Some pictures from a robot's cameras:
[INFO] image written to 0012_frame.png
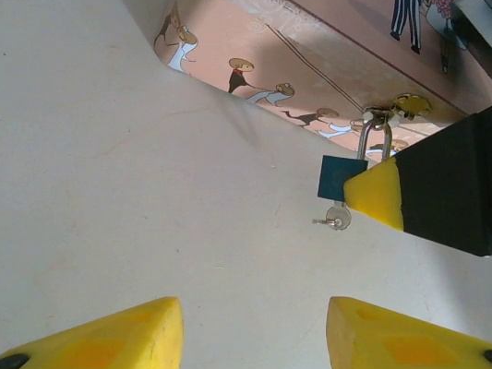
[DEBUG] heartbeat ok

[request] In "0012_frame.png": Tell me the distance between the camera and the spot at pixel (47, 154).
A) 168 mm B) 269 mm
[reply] A
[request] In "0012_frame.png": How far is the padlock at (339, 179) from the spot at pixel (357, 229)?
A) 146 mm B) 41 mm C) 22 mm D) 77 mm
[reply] D
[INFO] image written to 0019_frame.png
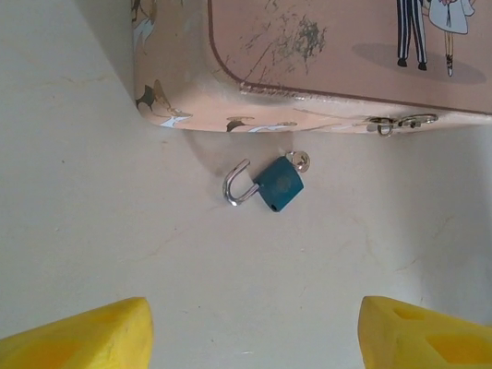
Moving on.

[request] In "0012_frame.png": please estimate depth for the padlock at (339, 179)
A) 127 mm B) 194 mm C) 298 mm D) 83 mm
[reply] B
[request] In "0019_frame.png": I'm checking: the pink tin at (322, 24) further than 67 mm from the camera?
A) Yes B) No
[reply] A
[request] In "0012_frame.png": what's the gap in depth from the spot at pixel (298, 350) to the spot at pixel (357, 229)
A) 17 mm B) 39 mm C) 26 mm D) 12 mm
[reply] B
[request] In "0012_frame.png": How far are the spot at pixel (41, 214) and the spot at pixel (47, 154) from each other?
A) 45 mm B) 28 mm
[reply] B
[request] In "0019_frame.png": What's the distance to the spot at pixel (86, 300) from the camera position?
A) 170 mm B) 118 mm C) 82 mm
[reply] A
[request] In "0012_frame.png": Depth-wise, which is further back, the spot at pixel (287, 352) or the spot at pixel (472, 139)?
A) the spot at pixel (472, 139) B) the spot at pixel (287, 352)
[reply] B
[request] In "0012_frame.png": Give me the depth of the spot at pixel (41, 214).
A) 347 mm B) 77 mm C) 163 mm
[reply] C
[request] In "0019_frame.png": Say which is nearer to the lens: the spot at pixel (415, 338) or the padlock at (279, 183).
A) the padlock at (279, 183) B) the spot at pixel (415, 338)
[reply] B
